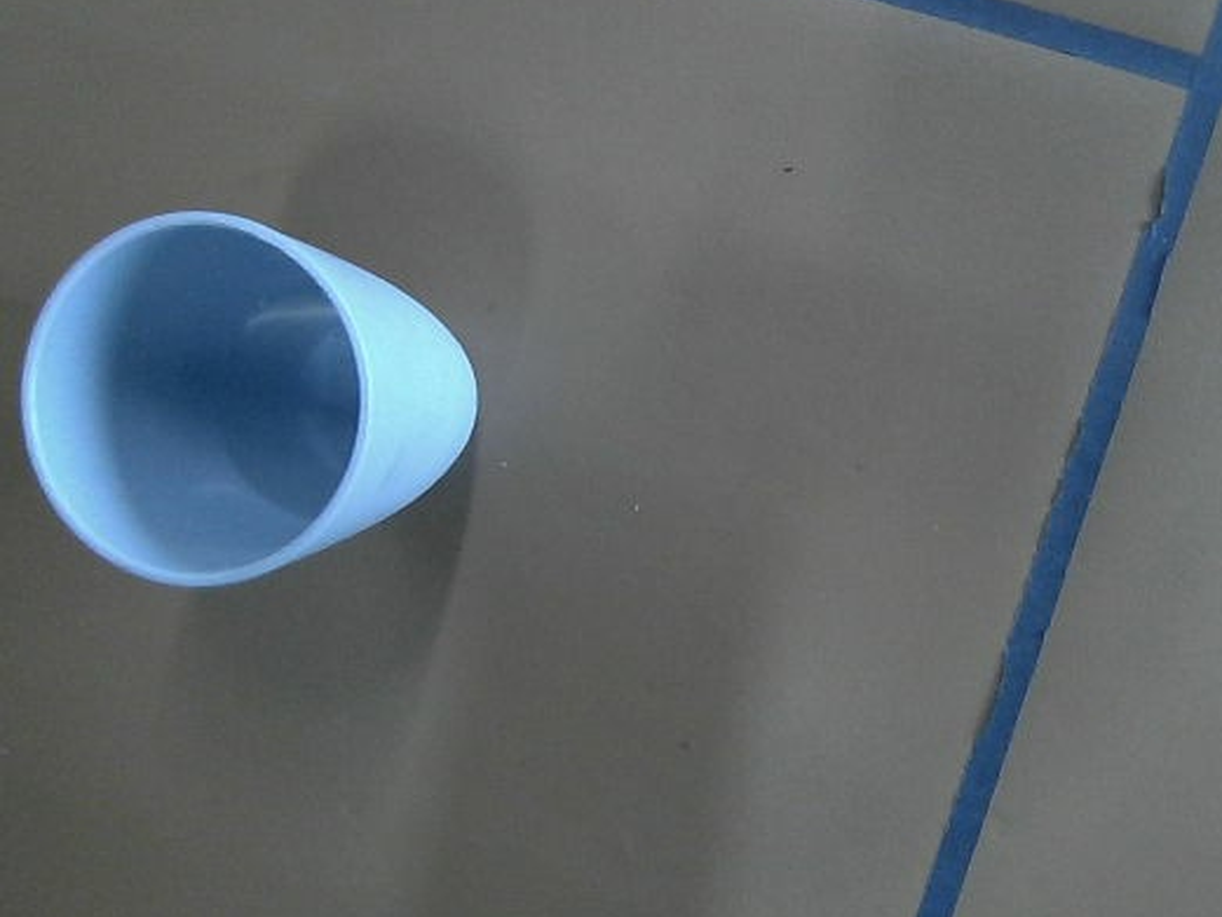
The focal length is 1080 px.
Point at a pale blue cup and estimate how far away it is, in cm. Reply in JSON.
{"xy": [238, 397], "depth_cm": 30.7}
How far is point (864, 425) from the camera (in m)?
0.32
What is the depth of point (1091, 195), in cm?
31.4
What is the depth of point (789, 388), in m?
0.32
